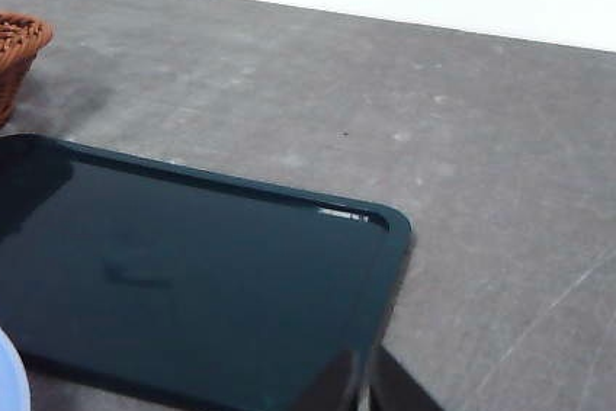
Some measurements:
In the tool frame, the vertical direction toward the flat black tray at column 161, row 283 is down.
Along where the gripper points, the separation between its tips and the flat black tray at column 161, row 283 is 18.0 centimeters.
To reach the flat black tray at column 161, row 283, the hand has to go left.
